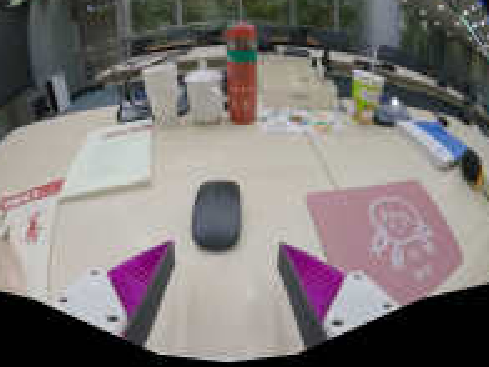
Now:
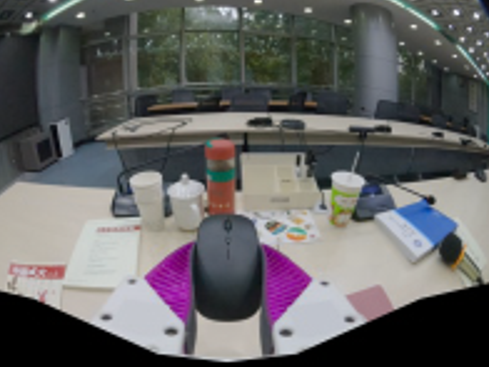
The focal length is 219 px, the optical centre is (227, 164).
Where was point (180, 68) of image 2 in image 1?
[176, 10]
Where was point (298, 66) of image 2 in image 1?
[297, 8]
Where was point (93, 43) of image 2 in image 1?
out of view
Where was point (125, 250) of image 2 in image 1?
[136, 147]
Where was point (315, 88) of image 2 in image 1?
[316, 29]
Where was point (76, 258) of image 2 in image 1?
[76, 166]
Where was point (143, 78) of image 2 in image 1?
[136, 27]
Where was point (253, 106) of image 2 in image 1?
hidden
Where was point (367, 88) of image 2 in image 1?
[369, 33]
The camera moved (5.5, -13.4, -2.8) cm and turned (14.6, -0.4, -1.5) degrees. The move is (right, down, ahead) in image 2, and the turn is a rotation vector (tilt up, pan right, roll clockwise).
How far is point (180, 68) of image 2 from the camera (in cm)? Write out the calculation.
Match in image 1: (176, 10)
Lens distortion: too large to triangulate
Estimated depth ≈ 485.8 cm
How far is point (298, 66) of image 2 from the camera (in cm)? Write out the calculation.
Match in image 1: (297, 8)
Lens distortion: too large to triangulate
Estimated depth ≈ 499.7 cm
